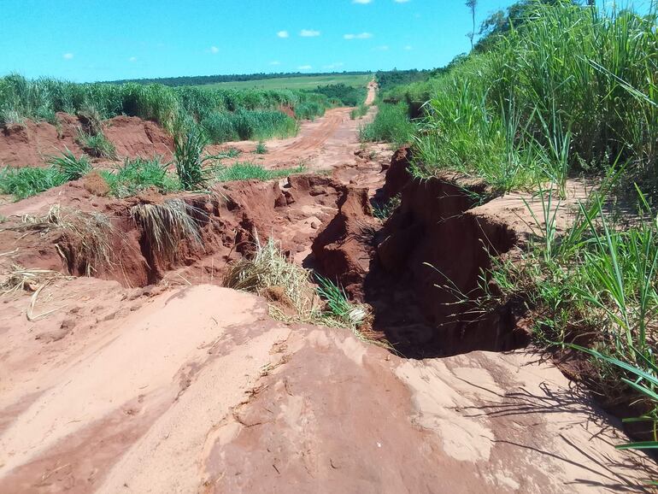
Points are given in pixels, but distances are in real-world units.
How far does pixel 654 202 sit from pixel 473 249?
4.44 ft

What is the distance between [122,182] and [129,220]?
1.30m

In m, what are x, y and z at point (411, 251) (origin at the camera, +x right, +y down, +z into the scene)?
(1.10, 0.06, 5.42)

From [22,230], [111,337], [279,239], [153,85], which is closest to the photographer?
[111,337]

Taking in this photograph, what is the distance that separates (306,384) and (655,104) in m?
2.54

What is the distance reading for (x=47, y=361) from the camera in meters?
2.72

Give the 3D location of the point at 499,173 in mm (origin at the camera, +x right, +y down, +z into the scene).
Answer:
(1598, -693, 3803)

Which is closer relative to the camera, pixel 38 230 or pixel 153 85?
pixel 38 230

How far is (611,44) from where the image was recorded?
366cm

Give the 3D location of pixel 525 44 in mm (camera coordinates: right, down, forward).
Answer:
(2286, -2366, 4730)

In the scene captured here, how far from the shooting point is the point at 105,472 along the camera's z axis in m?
1.73

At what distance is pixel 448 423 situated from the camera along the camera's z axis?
181cm

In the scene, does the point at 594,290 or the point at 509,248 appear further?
the point at 509,248

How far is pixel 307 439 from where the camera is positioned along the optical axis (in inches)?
68.1

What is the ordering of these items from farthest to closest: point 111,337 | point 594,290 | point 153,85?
point 153,85
point 111,337
point 594,290

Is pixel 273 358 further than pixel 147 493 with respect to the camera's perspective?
Yes

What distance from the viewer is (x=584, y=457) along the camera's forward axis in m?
1.57

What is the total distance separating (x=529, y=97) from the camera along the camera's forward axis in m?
4.39

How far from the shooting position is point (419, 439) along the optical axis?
173 centimetres

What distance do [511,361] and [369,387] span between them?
775 millimetres

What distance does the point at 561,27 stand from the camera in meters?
4.33

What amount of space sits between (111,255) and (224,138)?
14.2 metres

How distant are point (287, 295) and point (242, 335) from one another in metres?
1.08
